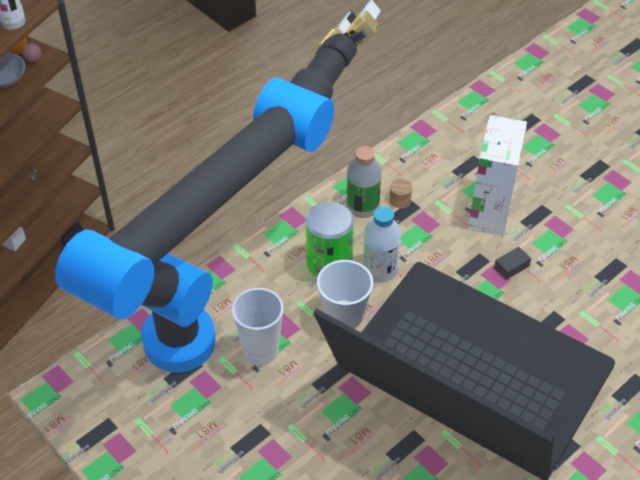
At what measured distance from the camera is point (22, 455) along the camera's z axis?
252.3 cm

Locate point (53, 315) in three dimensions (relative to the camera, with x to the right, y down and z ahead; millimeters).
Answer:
(-678, 192, 2775)

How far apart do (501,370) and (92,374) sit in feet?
1.972

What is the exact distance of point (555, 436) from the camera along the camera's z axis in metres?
1.529

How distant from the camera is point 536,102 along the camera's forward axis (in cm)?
197.8

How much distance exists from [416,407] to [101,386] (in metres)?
0.459

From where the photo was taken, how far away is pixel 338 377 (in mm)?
1605

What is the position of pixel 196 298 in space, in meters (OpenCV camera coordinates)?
(-0.172, 0.081, 1.519)

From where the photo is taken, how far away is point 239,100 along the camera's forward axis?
3.280m

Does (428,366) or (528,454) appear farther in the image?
(428,366)

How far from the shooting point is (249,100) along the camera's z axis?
10.762ft

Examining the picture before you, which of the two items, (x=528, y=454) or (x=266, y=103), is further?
(x=266, y=103)

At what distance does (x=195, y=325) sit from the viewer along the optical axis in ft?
5.210

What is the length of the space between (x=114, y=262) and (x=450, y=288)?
0.588m

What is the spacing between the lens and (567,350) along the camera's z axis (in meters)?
1.621

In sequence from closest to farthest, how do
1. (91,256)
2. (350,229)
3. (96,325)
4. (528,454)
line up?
1. (91,256)
2. (528,454)
3. (350,229)
4. (96,325)

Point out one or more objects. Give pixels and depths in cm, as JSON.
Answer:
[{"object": "box", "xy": [496, 175], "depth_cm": 167.4}, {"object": "laptop", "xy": [479, 362], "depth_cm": 160.6}]

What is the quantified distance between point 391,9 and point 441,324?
6.879ft
